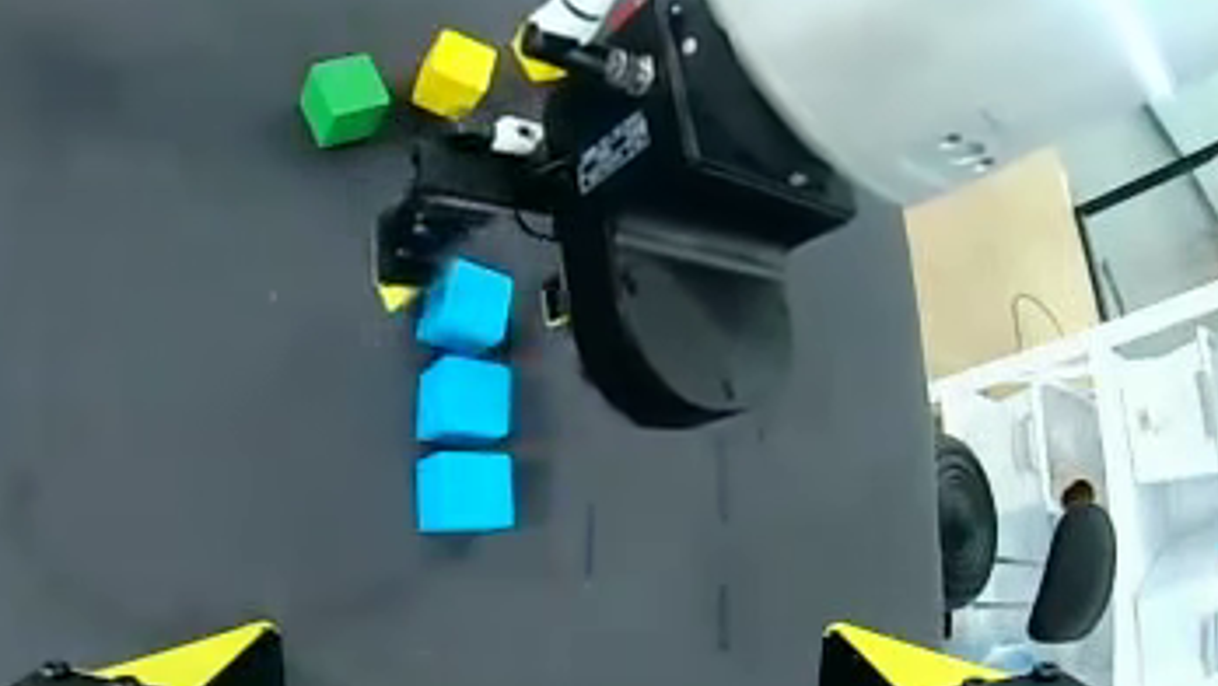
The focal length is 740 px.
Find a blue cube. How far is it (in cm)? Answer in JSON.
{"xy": [460, 481], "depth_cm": 28.7}
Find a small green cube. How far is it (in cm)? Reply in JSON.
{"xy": [341, 96], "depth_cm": 30.2}
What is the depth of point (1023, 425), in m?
1.42
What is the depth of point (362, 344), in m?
0.31
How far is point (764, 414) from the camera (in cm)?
42.3
